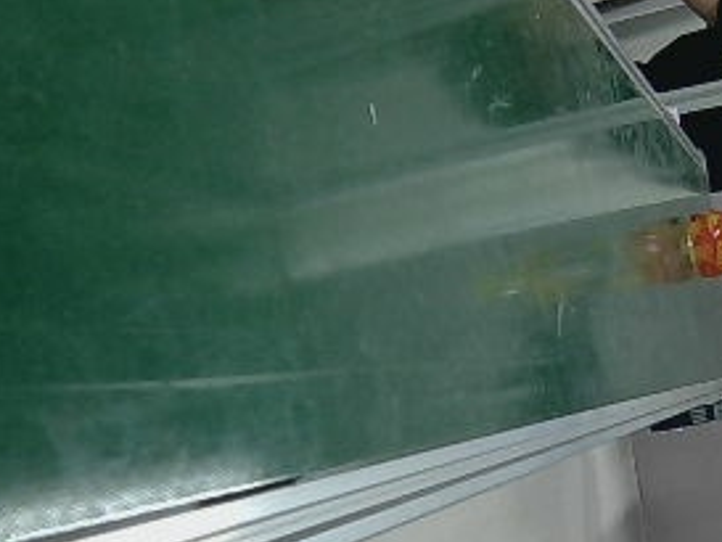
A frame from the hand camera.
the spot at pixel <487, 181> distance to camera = 48.5 centimetres.
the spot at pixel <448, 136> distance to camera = 44.4 centimetres.
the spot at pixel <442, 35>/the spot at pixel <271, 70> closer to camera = The spot at pixel <271, 70>.
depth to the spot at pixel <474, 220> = 45.4 centimetres.
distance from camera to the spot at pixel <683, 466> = 171.7 centimetres.
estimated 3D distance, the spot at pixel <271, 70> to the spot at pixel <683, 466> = 153.0 centimetres.
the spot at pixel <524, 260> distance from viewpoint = 52.2 centimetres.
